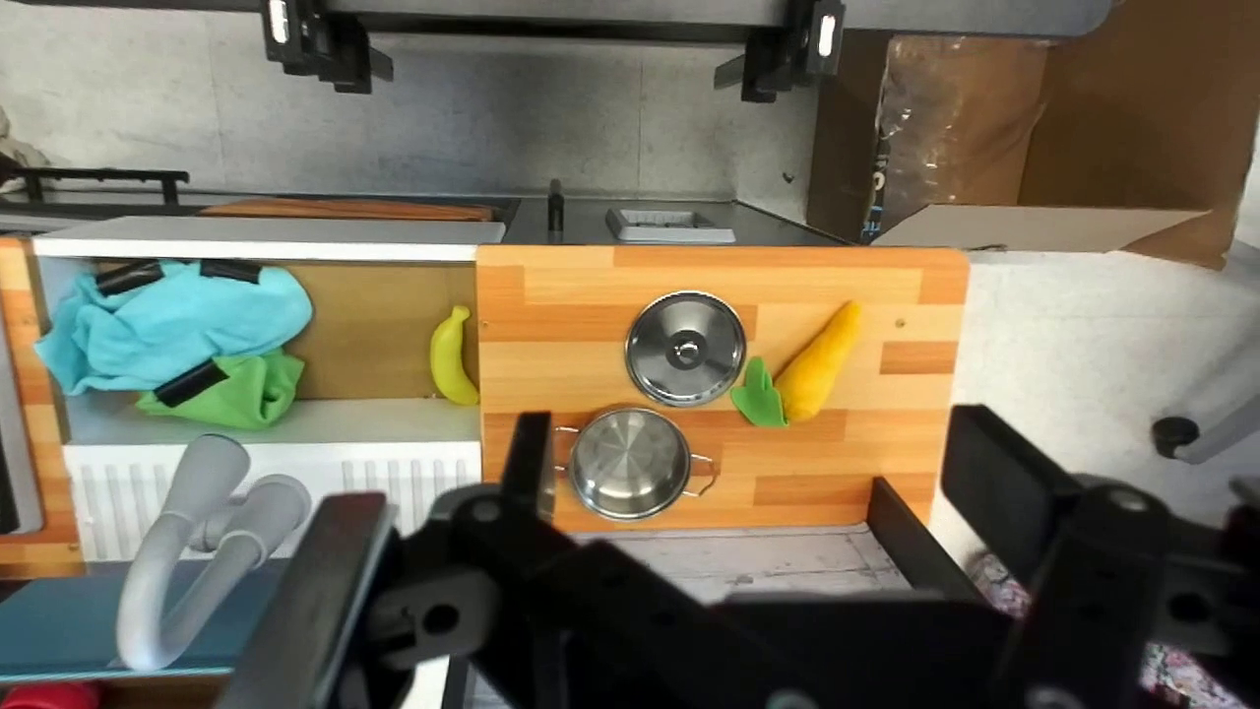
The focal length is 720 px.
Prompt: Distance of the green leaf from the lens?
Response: ~23.3 inches

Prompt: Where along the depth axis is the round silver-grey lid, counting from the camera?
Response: ~22.9 inches

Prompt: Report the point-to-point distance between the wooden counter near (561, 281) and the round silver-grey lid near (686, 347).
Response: ~4.5 inches

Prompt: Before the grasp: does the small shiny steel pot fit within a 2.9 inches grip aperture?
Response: nope

